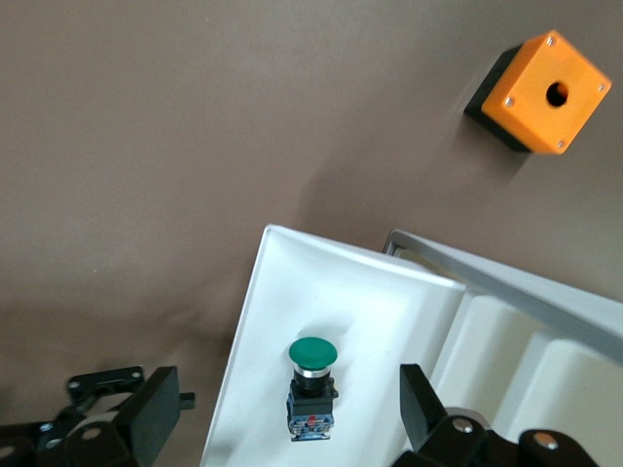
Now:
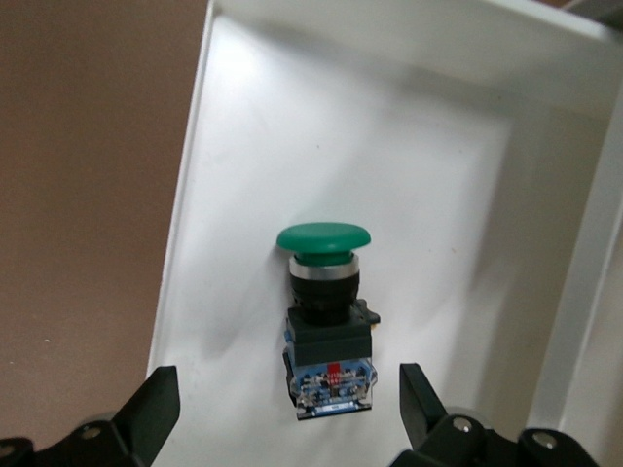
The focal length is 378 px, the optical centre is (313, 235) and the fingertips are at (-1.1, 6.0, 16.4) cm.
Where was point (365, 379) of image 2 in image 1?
[328, 424]
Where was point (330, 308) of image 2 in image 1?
[313, 389]
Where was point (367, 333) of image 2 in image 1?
[330, 402]
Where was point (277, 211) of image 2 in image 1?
[291, 331]
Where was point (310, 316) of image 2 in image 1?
[303, 391]
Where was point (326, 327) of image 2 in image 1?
[310, 398]
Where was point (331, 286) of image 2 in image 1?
[314, 380]
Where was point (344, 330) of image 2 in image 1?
[319, 400]
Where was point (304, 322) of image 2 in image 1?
[299, 393]
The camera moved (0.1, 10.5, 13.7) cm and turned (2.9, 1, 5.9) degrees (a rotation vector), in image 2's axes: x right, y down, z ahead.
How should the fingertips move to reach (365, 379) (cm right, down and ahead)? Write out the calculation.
Same point in image 1: (328, 424)
Lens distortion: small
Without the rotation = (328, 424) rotated by (-2.9, -1, -5.9) degrees = (343, 446)
Disparity in y = 446 - 379 = 67 px
Pixels from centre = 446 - 235 = 211 px
Depth = (focal length * move down - pixels from centre * move ahead) / disparity = (378 * 10.5 - 211 * 13.7) / 67 = (3969 - 2890.7) / 67 = 1078.3 / 67 = 16.1 cm
Right of the camera = (x - centre x) * depth / focal length = (365 - 313) * 16.1 / 378 = 2.2 cm
Down from the camera = (y - centre y) * depth / focal length = (379 - 235) * 16.1 / 378 = 6.1 cm
From the fingertips = (right, down, depth) - fingertips = (2.2, 6.1, 16.1) - (-1.1, 6.0, 16.4) = (3.3, 0.1, -0.3) cm
Would closing now pinch that exact spot? maybe
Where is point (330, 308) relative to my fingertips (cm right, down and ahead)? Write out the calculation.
Same point in image 1: (313, 389)
Lens distortion: small
Without the rotation = (313, 389) rotated by (-2.9, -1, -5.9) degrees = (324, 411)
Disparity in y = 411 - 308 = 103 px
Pixels from centre = 411 - 235 = 176 px
Depth = (focal length * move down - pixels from centre * move ahead) / disparity = (378 * 10.5 - 176 * 13.7) / 103 = (3969 - 2411.2) / 103 = 1557.8 / 103 = 15.1 cm
Right of the camera = (x - centre x) * depth / focal length = (330 - 313) * 15.1 / 378 = 0.7 cm
Down from the camera = (y - centre y) * depth / focal length = (308 - 235) * 15.1 / 378 = 2.9 cm
From the fingertips = (right, down, depth) - fingertips = (0.7, 2.9, 15.1) - (-1.1, 6.0, 16.4) = (1.8, -3.1, -1.3) cm
Would closing now pinch that exact spot? no
